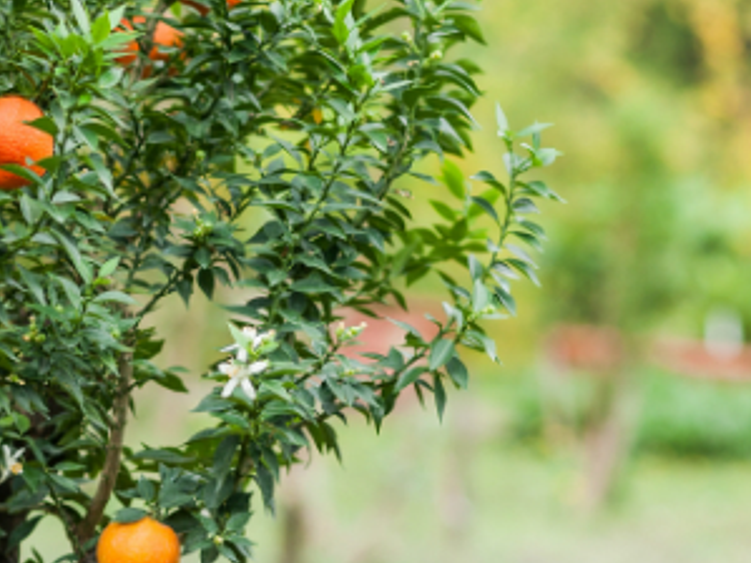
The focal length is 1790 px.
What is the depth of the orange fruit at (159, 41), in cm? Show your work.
Edges: (116, 56), (179, 56)
Real size ≈ 6.2 cm
Apparent size = 179 − 116 = 63 px
Depth = focal length × real size / apparent size = 1790 × 6.2 / 63 = 176.2 cm
